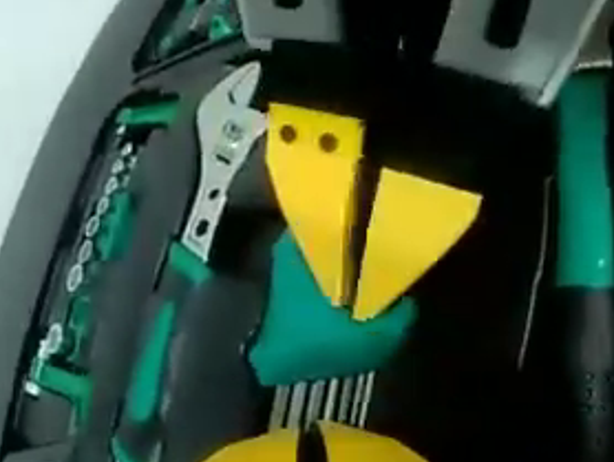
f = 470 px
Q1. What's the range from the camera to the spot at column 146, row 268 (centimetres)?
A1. ~19.3 cm

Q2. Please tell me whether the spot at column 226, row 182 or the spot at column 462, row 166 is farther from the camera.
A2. the spot at column 226, row 182

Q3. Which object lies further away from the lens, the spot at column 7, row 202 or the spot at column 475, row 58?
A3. the spot at column 7, row 202

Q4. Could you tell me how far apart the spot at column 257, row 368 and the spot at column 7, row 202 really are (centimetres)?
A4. ~47.1 cm

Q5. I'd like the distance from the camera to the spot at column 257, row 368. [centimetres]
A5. ~14.0 cm

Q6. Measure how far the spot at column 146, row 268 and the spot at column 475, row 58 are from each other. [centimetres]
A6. ~16.0 cm

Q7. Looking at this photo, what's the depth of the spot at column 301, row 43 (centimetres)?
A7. ~9.2 cm

